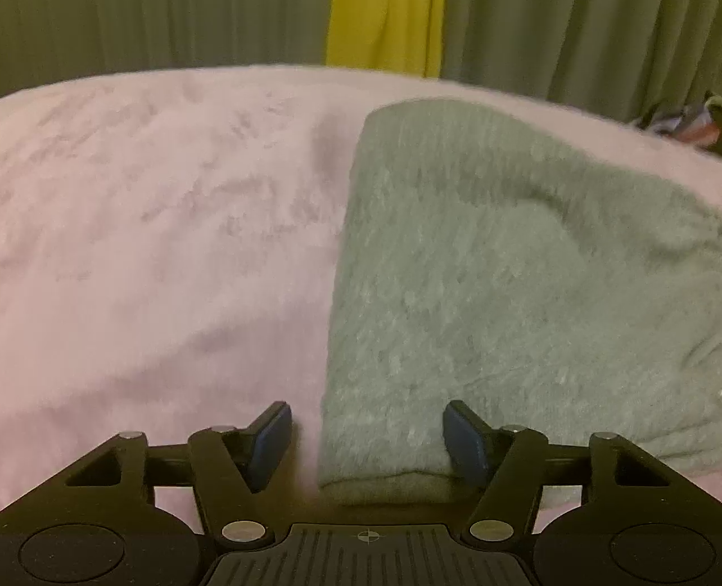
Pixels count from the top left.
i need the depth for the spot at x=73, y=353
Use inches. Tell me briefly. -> Close to 7.3 in.
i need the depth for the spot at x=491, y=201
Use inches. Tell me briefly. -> Close to 8.9 in.
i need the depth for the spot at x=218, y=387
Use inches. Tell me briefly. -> Close to 7.2 in.
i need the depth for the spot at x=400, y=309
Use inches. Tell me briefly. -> Close to 7.2 in.
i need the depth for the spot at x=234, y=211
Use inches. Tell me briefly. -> Close to 10.2 in.
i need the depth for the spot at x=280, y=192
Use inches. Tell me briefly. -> Close to 10.8 in.
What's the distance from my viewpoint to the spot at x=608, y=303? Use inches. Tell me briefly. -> It's roughly 7.8 in from the lens.
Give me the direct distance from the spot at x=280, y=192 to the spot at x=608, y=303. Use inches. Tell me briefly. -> That's roughly 8.4 in.
